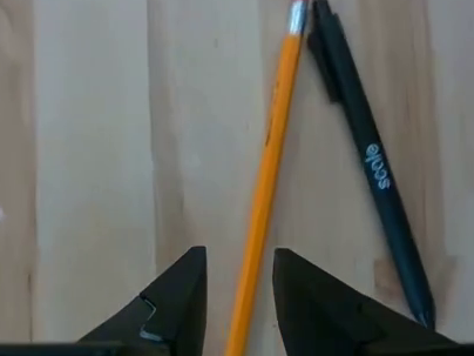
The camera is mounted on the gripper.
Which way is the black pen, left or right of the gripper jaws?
Right.
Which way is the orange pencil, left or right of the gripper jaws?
Right.
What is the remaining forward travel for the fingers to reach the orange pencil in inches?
2.9 inches.
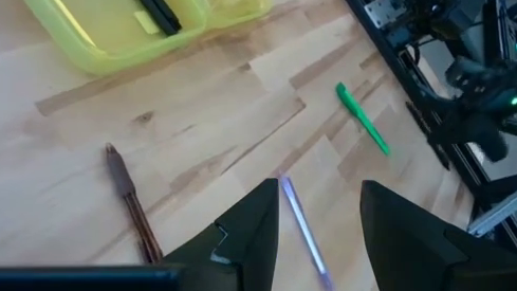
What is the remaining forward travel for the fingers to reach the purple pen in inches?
8.6 inches.
